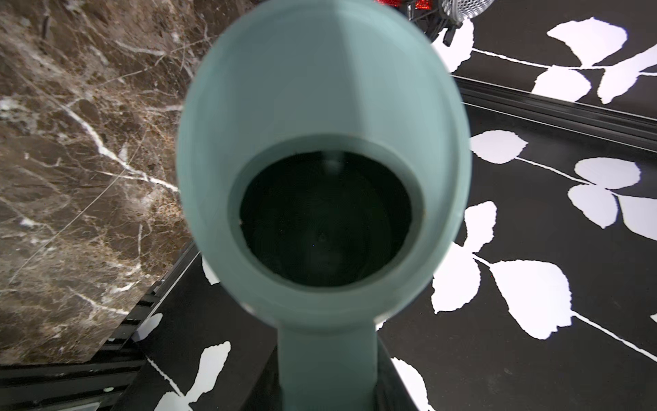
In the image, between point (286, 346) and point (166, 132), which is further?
point (166, 132)

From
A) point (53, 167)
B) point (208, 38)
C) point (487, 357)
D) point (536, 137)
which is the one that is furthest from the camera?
point (536, 137)

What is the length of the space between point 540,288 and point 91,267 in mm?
584

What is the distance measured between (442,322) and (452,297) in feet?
0.12

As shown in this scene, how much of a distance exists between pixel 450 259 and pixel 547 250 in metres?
0.14

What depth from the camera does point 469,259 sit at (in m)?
0.36

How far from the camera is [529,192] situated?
0.39 metres

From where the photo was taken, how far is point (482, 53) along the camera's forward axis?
0.43 metres

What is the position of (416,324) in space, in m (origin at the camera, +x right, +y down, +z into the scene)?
(0.135, 0.156, 0.339)

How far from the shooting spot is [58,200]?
0.22m

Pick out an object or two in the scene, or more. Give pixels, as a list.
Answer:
- can (320,89)

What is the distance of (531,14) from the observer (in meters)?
0.36

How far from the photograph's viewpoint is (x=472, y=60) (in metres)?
0.45

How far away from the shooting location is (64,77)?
194 millimetres

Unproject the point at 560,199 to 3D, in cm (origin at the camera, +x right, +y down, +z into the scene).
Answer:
(38.4, -1.9, 37.5)

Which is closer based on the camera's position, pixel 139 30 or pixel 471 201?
pixel 139 30

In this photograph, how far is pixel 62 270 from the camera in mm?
244

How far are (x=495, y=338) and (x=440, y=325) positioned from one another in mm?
70
